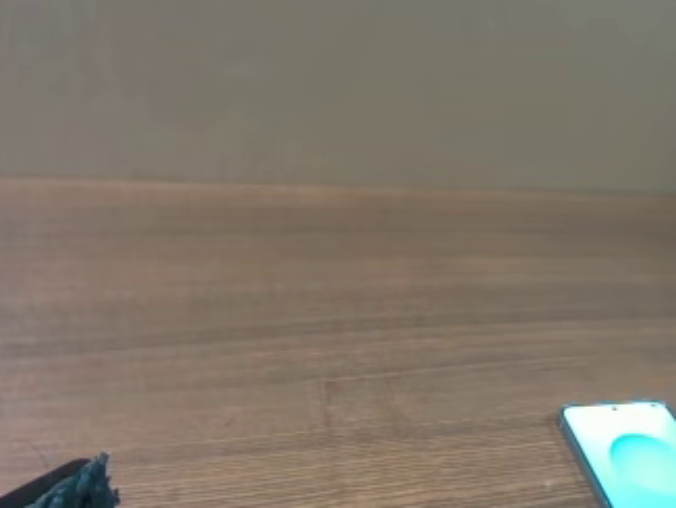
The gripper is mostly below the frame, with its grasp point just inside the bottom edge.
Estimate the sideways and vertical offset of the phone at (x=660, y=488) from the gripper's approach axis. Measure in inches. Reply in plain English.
The alignment correction needed for the phone at (x=660, y=488) in the tool frame is 5 inches right and 7 inches down.
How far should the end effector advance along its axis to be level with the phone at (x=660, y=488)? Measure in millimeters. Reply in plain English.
The remaining forward travel before the fingers are even with the phone at (x=660, y=488) is 191 millimeters.
